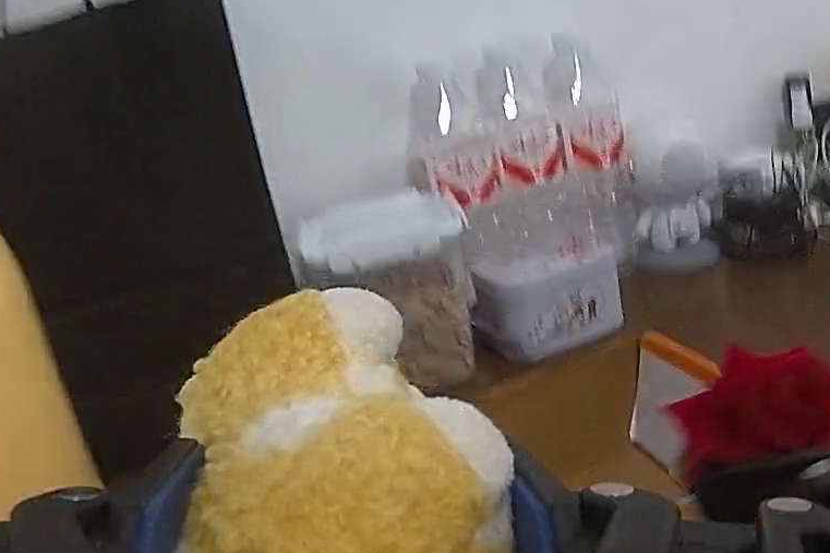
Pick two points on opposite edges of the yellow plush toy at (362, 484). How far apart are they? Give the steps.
Physical size ≈ 5.0 cm
Edge pixels: (193, 499), (512, 472)
Size in the image = √((512 − 193)² + (499 − 472)²) = 320 px
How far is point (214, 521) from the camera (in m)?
0.12
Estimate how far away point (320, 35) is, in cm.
66.5
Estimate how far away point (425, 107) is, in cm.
68.2
